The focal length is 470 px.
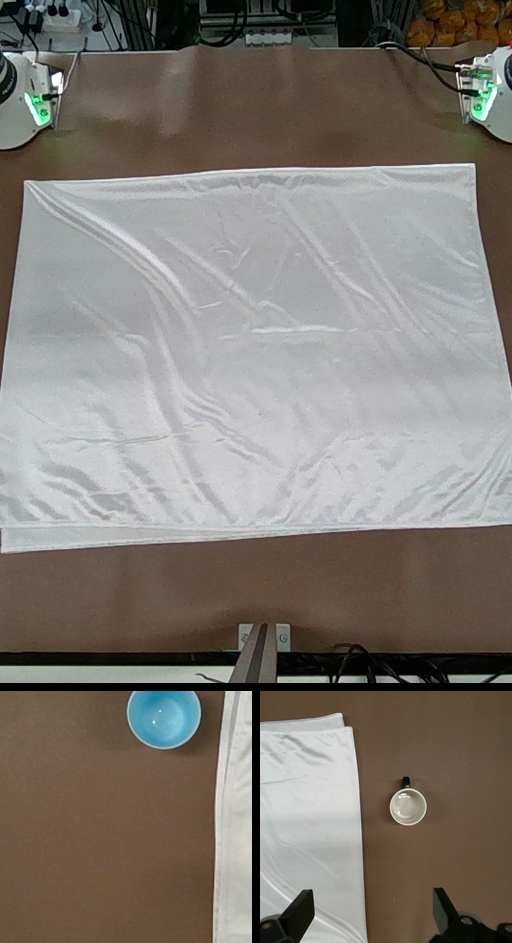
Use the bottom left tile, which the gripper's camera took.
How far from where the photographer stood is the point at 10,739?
58.6 centimetres

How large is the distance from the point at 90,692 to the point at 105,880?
232 mm

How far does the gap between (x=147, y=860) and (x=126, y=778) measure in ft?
0.35

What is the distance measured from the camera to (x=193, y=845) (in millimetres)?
585

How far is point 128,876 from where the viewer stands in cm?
59.4

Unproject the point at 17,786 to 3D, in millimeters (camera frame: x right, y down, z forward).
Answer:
(-133, -38, 591)

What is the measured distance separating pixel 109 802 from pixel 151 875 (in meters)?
0.10

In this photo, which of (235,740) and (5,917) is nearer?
(235,740)

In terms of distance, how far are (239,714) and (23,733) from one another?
26.4 cm

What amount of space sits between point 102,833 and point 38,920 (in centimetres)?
13.7

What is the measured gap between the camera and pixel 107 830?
59.0cm

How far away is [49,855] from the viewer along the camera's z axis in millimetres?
597

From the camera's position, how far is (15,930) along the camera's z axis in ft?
2.00

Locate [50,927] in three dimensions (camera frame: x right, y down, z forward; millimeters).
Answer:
(-94, 139, 606)

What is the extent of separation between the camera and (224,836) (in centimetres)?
58.1

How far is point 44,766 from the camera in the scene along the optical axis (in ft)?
1.93

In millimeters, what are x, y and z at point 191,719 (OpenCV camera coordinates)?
(76, -112, 535)

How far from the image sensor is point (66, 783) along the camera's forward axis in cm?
58.7

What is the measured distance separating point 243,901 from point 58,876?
233 millimetres
